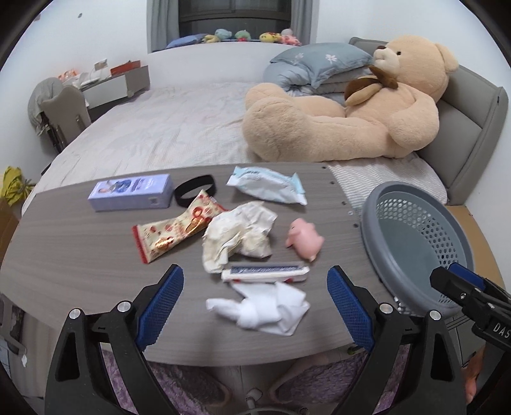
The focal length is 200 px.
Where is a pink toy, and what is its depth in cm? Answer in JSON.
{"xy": [304, 238], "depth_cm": 21.0}
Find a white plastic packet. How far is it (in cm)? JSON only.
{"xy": [263, 183], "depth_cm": 26.9}
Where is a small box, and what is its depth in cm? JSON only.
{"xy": [141, 192], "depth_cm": 24.6}
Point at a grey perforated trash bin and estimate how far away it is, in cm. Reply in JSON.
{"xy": [410, 235], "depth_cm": 34.4}
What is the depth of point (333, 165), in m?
0.55
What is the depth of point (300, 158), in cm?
47.0
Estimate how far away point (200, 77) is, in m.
1.35
